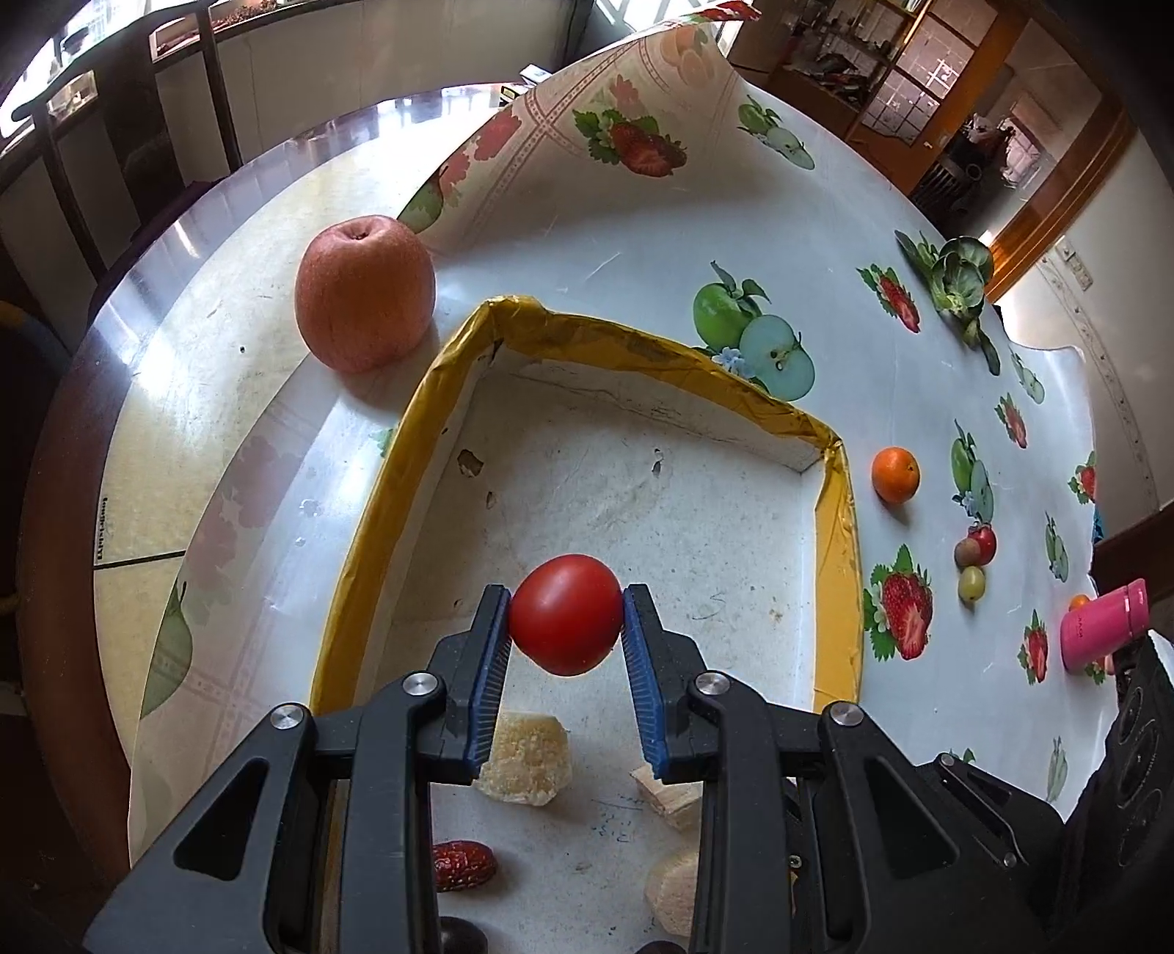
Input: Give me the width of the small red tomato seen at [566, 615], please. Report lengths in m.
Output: around 0.029 meters
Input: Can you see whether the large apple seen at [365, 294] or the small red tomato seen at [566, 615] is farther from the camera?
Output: the large apple
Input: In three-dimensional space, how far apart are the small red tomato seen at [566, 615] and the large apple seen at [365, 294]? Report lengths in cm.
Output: around 14.7 centimeters
